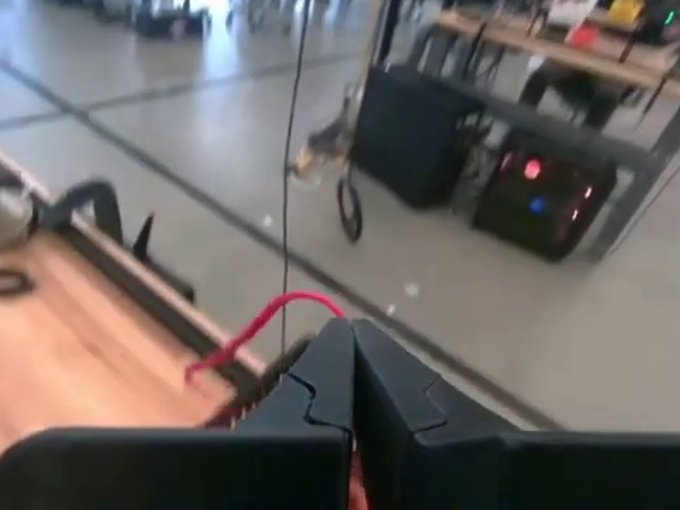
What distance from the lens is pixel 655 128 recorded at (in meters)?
2.14

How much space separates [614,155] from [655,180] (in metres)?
0.22

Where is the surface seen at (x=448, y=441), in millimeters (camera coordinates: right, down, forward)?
(13, 22, 54)

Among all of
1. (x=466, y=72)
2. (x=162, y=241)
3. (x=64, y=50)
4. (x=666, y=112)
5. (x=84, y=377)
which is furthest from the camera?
(x=64, y=50)

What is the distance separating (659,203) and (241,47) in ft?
11.55

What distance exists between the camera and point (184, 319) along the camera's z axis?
18.15 inches

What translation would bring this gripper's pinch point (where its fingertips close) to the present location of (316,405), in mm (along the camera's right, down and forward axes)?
(-7, 2, -46)

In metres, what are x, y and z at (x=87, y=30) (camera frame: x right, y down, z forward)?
(-2.201, -1.955, 3.830)

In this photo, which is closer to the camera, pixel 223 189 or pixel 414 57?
pixel 223 189

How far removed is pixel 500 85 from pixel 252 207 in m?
1.47

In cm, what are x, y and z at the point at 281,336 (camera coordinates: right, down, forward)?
(-20.5, 28.1, 156.9)

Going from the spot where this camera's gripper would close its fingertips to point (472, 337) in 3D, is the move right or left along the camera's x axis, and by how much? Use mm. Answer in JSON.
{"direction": "right", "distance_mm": 490}

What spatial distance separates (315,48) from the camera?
4.45 m

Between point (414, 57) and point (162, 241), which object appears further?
point (414, 57)

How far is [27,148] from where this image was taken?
2.25 metres

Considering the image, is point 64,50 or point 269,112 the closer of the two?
point 269,112

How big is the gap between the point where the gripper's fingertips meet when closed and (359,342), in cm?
1.8

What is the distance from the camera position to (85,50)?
3.46 meters

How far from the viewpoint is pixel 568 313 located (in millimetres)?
1971

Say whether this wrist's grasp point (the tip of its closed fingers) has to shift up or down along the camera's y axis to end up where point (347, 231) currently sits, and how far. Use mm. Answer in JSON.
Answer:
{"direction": "up", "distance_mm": 127}

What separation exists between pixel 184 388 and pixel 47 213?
0.30m

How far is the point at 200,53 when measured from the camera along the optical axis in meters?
3.86

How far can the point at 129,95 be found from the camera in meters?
2.95

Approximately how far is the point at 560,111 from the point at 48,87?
10.017 feet

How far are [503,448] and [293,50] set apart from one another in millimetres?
4724

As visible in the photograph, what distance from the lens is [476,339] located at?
1.74m

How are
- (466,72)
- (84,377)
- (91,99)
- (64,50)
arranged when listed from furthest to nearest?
1. (64,50)
2. (91,99)
3. (466,72)
4. (84,377)
